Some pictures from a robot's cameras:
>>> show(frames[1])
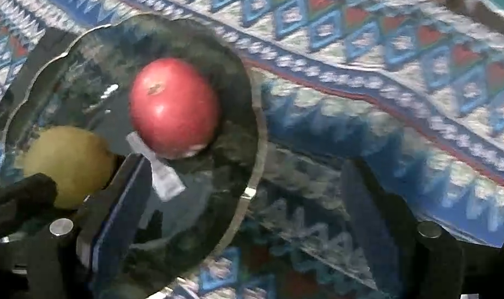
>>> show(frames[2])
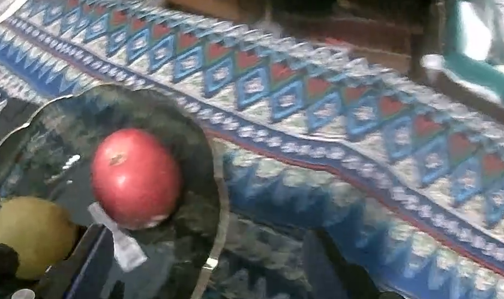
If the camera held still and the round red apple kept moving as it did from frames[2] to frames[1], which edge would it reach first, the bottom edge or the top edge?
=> the top edge
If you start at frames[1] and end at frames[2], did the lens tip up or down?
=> up
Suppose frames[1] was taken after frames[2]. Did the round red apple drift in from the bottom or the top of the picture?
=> the bottom
